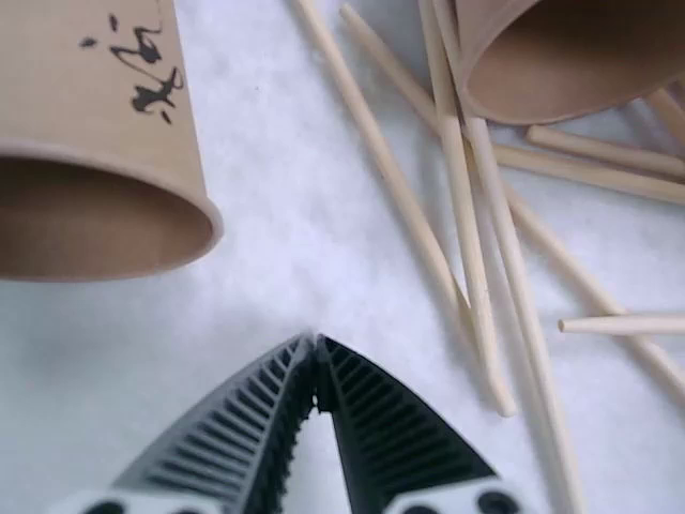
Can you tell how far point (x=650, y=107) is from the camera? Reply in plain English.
Along the camera's viewing axis, point (x=650, y=107) is 6 in out.

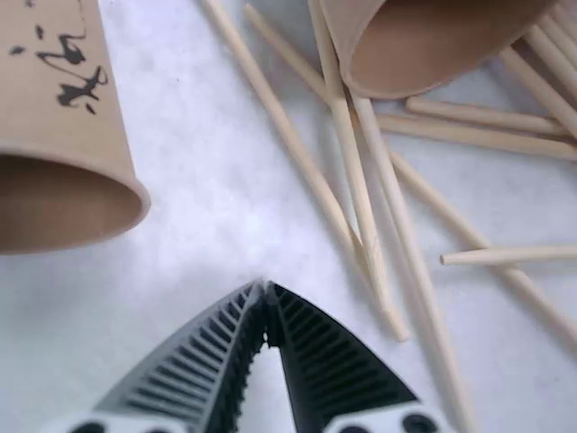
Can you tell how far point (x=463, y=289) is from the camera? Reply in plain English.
Along the camera's viewing axis, point (x=463, y=289) is 5 in out.

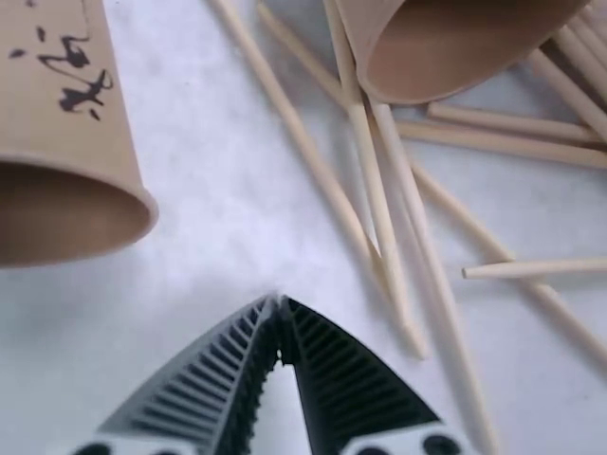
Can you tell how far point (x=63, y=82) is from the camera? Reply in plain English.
Along the camera's viewing axis, point (x=63, y=82) is 4 in out.

